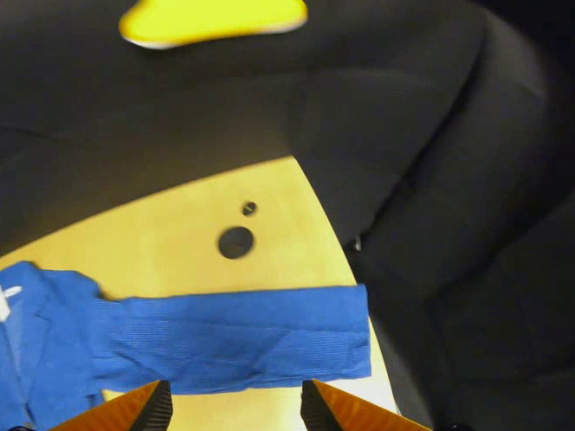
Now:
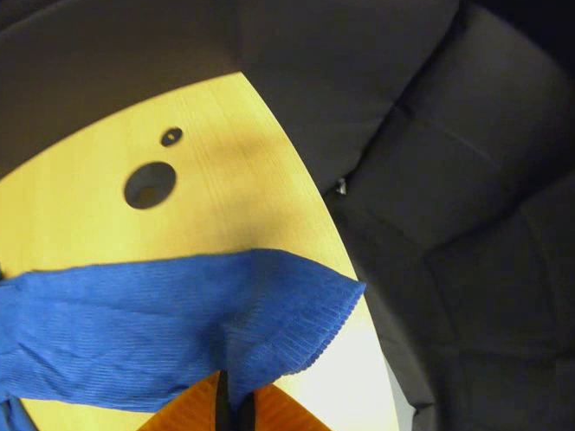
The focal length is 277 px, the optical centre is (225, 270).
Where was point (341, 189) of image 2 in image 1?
[357, 246]
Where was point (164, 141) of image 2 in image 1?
[244, 211]
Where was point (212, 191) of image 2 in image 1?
[278, 251]
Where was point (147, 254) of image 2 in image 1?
[235, 289]
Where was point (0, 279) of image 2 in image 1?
[104, 299]
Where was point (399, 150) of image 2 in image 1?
[405, 214]
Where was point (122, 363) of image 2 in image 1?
[212, 359]
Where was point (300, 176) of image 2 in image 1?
[331, 240]
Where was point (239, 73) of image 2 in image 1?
[292, 158]
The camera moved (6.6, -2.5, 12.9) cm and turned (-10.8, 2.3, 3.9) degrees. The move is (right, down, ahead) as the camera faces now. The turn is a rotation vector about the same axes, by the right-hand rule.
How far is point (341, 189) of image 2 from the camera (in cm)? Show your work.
Same point in image 1: (357, 246)
Lens distortion: too large to triangulate
Estimated depth ≈ 69.7 cm
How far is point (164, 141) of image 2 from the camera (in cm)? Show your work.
Same point in image 1: (244, 211)
Lens distortion: too large to triangulate
Estimated depth ≈ 25.5 cm
